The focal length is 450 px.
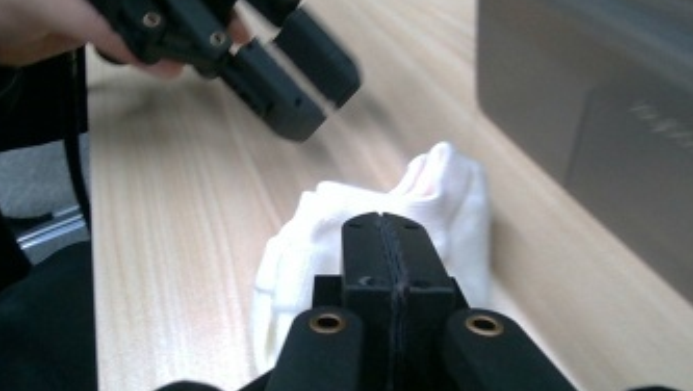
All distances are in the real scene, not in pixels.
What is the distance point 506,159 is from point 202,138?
156 millimetres

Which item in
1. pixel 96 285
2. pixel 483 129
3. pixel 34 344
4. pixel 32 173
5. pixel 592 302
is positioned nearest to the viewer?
pixel 592 302

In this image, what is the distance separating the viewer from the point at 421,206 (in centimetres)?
15.2

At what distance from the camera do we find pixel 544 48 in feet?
0.512

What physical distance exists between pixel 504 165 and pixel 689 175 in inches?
3.08

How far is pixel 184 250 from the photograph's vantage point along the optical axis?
19.4 centimetres

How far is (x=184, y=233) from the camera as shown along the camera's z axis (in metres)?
0.200

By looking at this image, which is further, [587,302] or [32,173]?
[32,173]

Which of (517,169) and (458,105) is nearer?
(517,169)

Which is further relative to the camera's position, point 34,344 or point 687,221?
point 34,344

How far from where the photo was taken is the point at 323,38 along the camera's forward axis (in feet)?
0.614

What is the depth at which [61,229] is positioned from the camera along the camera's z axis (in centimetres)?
115.3

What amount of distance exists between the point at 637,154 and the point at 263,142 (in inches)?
6.42

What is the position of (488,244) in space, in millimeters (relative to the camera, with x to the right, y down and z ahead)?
(50, 17, 160)

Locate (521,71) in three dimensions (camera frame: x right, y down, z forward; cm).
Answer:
(6.6, -4.7, 17.5)

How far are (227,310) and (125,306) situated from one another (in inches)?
1.75

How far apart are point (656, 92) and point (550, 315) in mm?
75

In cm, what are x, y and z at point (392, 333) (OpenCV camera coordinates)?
(0.8, 2.4, 7.7)

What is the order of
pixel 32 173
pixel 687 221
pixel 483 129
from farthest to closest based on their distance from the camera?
pixel 32 173
pixel 483 129
pixel 687 221

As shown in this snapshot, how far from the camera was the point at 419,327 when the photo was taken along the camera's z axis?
0.246 ft

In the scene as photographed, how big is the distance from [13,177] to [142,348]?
5.031ft

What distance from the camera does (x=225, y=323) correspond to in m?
0.168

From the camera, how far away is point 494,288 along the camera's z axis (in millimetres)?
161
